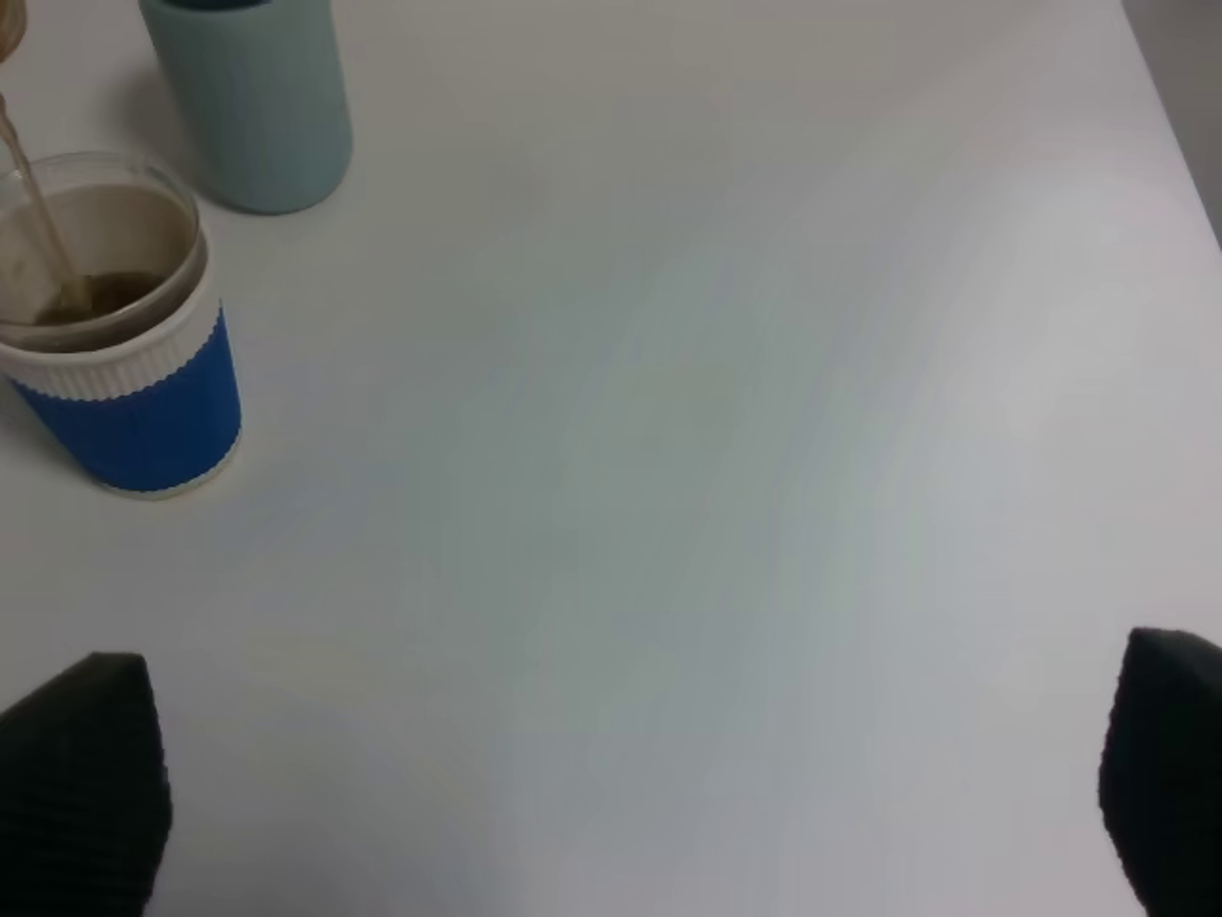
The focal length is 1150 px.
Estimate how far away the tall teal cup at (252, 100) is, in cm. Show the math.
True size ≈ 6.0 cm
Edges: (181, 113), (344, 84)
Apparent size = sqrt((344 - 181)^2 + (113 - 84)^2) = 166 px
Distance from the camera = focal length * true size / apparent size = 1150 * 6.0 / 166 = 41.6 cm
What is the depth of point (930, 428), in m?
0.42
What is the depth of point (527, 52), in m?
0.55
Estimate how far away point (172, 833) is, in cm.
32.4
